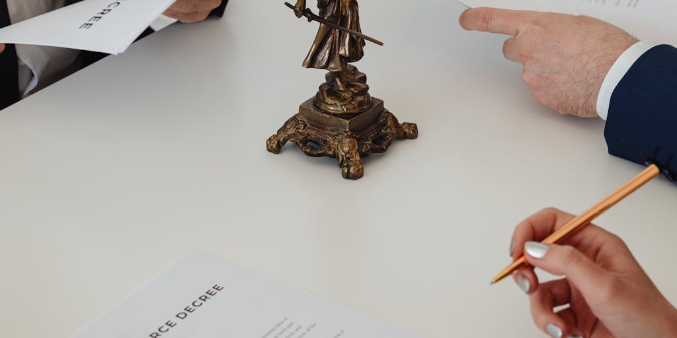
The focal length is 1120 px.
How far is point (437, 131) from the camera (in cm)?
103.3
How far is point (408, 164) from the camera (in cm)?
98.0
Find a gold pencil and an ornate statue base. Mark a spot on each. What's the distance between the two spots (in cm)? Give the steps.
Gold pencil: at (586, 217), depth ≈ 72.6 cm
Ornate statue base: at (342, 134), depth ≈ 96.6 cm
Difference in the image plane ≈ 16.9 cm
Depth difference = 96.6 - 72.6 = 24.0 cm
Total distance = sqrt(difference in the image plane^2 + depth difference^2) = sqrt(16.9^2 + 24.0^2) = 29.4 cm
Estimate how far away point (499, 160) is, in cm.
98.7
